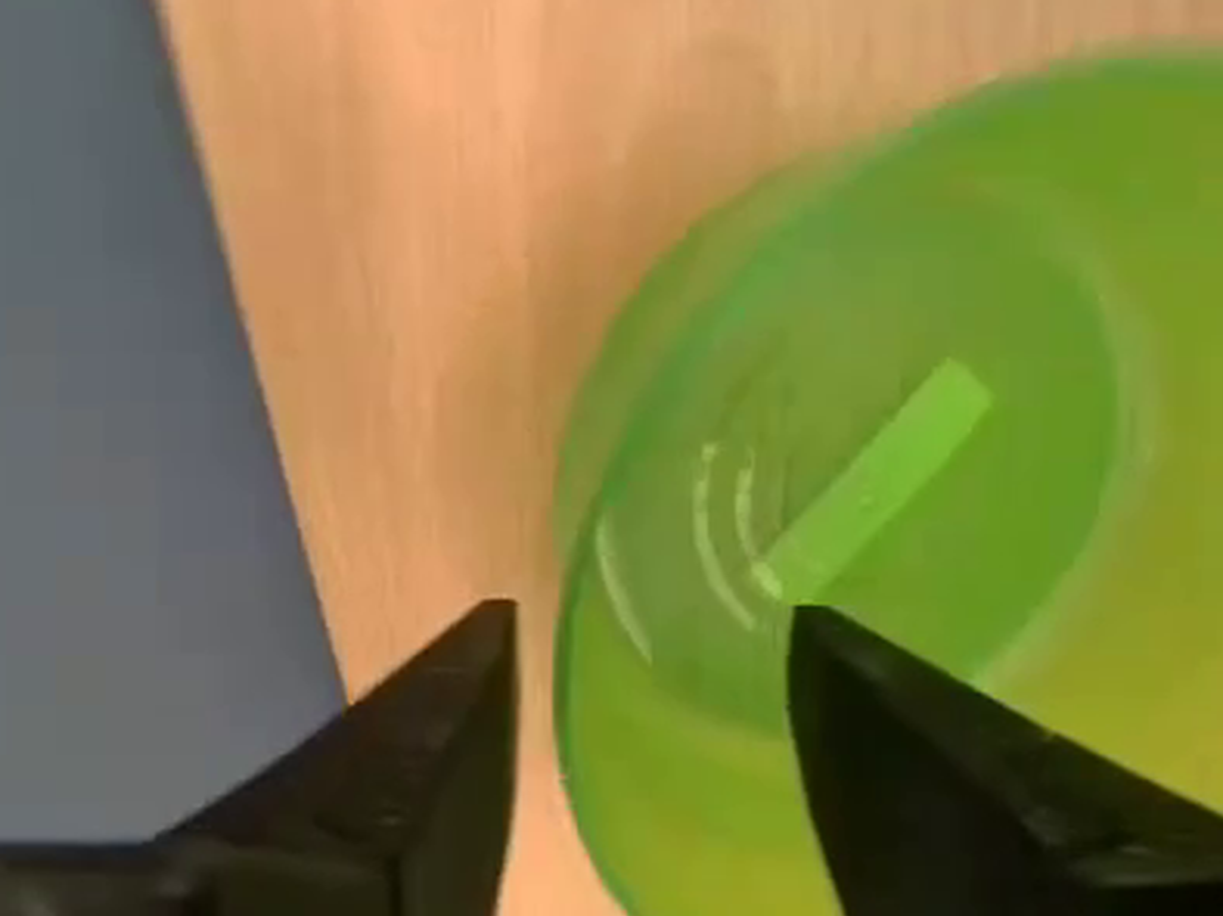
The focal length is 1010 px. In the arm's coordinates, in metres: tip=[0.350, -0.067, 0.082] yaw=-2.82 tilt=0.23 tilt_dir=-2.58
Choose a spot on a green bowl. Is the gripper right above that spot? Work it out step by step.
Green bowl: pixel (1044, 389)
Where the gripper would land: (570, 518)
Error right in the picture ≈ 0.077 m
Error up in the picture ≈ 0.016 m
Picture right, in the arm's axes = (cos(yaw), sin(yaw)) = (cos(-2.82), sin(-2.82)) = (-0.949, -0.316)
Picture up, in the arm's axes = (-sin(yaw), cos(yaw)) = (0.316, -0.949)
Move = error right * picture right + error up * picture up = 0.077 * (-0.949, -0.316) + 0.016 * (0.316, -0.949) = (-0.068, -0.040) m
Goal = tip + move = (0.350, -0.067) + (-0.068, -0.040) = (0.282, -0.107) m
Distance to move = sqrt((-0.068)^2 + (-0.040)^2) = 0.079 m
Lined up (within 0.02 m)? 0.079 >= 0.02, so no
